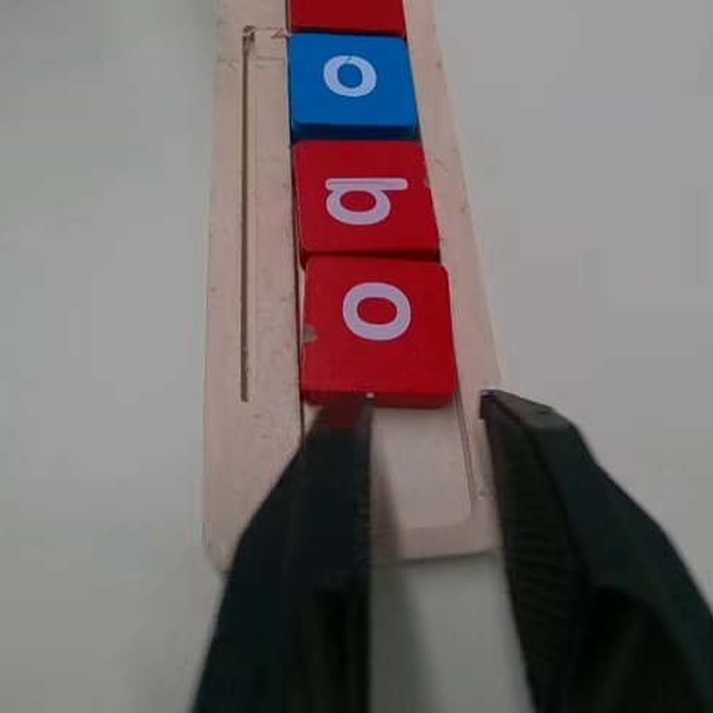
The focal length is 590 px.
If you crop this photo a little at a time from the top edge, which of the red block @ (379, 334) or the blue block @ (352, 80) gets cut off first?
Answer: The blue block
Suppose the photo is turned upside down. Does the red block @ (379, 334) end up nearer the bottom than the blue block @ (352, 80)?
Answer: No
